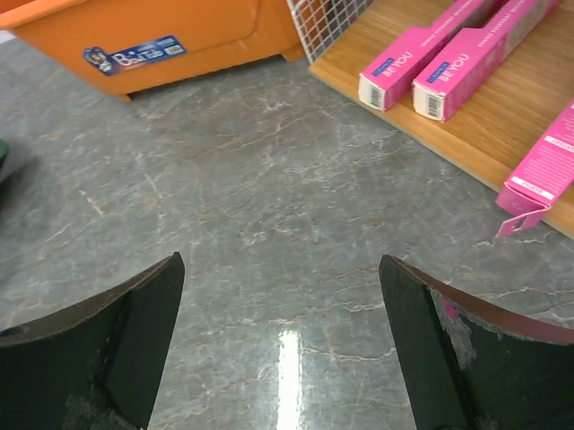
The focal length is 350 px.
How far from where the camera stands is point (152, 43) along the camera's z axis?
0.376 meters

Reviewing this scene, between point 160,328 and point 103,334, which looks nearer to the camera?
point 103,334

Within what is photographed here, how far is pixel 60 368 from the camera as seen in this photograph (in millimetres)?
68

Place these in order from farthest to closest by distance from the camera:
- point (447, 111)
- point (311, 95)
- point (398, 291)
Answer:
1. point (311, 95)
2. point (447, 111)
3. point (398, 291)

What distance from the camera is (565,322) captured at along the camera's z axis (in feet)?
0.807

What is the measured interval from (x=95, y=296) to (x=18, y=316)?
17.84 inches

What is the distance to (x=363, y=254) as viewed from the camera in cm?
31.1

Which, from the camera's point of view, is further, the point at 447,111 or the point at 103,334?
the point at 447,111

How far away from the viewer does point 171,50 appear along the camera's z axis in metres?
0.387

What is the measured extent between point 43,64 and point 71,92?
130mm

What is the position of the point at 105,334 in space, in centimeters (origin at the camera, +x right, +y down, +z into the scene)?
(-4.4, 2.9, 8.5)

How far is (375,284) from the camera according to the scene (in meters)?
0.300

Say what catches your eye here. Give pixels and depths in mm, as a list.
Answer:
- bottom board (484, 125): 296 mm

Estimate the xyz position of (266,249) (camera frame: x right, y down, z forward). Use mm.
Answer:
(-18, 33, 346)

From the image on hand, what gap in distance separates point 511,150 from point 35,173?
611 millimetres

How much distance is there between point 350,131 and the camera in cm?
35.6

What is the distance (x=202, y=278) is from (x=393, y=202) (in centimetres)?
20.4

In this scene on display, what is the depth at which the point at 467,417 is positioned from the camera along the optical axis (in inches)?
3.13
